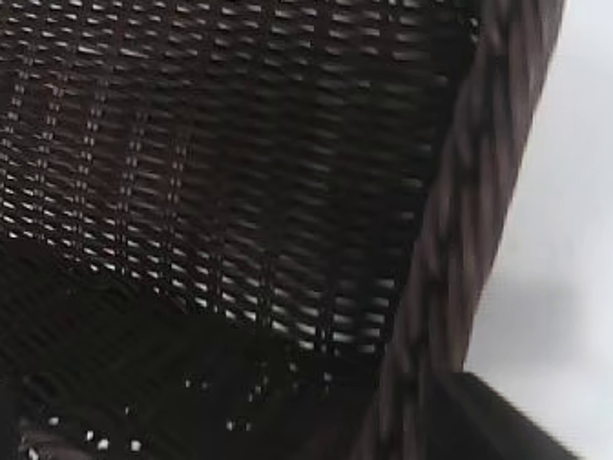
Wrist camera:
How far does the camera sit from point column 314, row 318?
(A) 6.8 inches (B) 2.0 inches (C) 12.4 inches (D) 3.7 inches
C
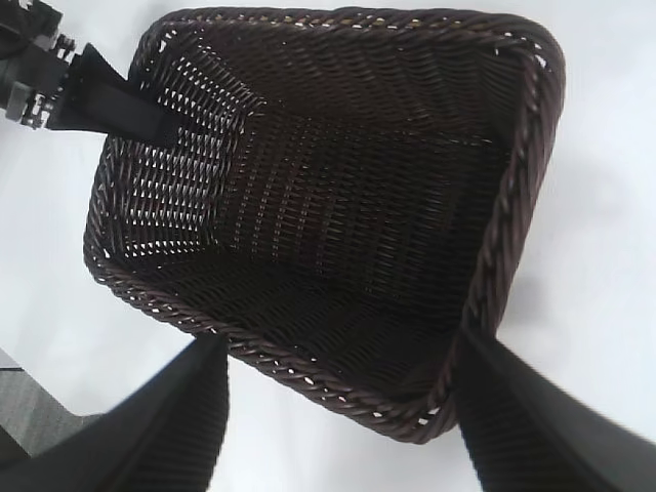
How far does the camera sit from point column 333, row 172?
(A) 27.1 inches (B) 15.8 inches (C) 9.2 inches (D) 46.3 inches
B
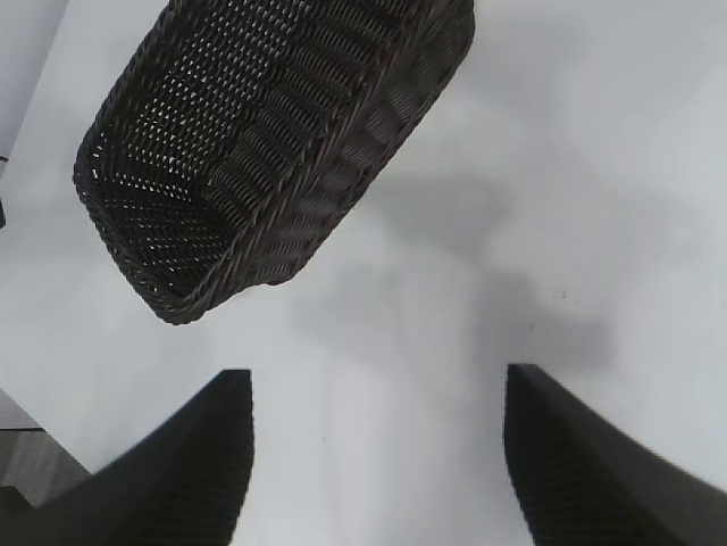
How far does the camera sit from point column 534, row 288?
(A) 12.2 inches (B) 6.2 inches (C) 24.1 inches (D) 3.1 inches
A
